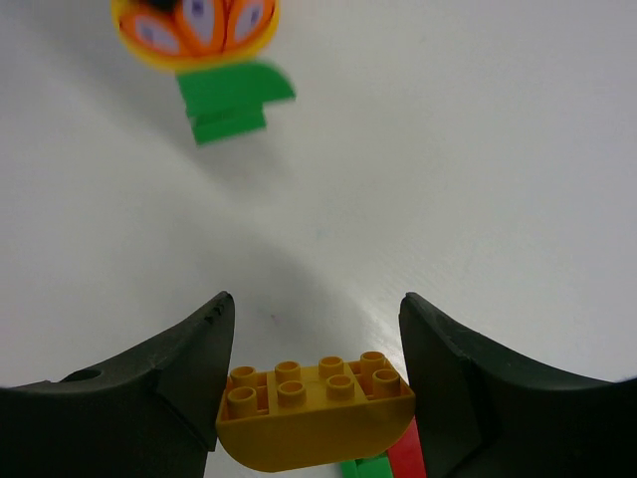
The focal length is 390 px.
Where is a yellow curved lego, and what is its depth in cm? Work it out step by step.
Pixel: (182, 52)
Opposite edges: (119, 36), (273, 36)
Size in the image = 273 - 119 = 154 px
Actual size ~ 5.9 cm
Depth = focal length * actual size / size in the image = 390 * 5.9 / 154 = 14.9 cm
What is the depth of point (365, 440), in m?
0.12
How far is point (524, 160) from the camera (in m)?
0.29
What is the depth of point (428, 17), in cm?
31.5
